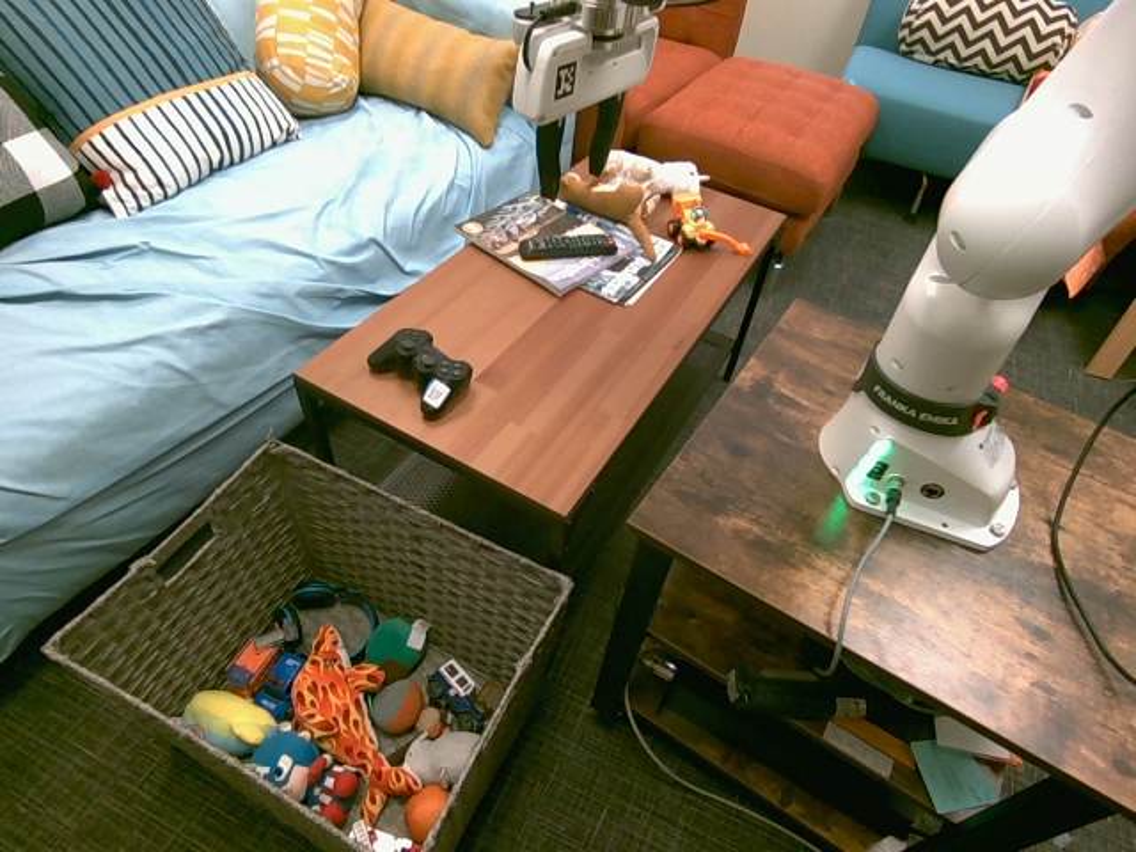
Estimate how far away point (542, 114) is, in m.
0.65
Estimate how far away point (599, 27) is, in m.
0.64
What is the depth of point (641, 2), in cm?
53.2
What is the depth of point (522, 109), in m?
0.66
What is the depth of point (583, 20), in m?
0.64
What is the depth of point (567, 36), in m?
0.63
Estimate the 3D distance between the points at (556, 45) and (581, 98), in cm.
7.5
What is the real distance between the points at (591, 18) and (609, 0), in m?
0.02
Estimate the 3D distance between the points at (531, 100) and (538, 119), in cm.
1.8
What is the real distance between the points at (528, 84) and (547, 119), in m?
0.04
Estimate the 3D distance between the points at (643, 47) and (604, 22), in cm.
11.5
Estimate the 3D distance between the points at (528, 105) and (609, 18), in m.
0.10
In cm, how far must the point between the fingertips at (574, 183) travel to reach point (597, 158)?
4.3
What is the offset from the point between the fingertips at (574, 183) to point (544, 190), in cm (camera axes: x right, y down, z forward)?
-3.3, 1.9, -3.1
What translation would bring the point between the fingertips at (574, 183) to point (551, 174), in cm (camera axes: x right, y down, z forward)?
-2.5, 1.0, -5.5
